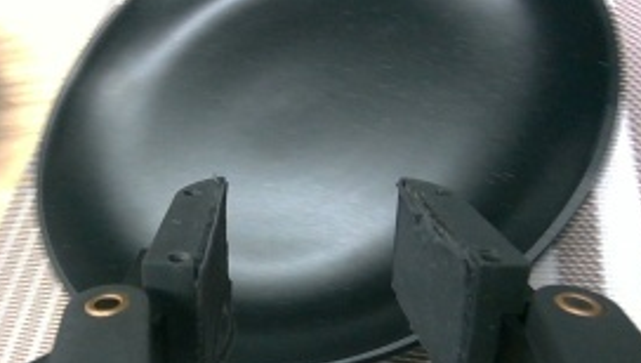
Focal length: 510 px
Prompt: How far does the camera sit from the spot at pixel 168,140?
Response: It's about 8.6 in away.

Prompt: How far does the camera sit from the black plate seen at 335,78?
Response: It's about 8.4 in away.

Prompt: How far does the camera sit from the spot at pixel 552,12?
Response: It's about 7.2 in away.

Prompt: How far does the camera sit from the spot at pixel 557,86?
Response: It's about 6.8 in away.

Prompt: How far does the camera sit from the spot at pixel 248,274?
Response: It's about 7.0 in away.

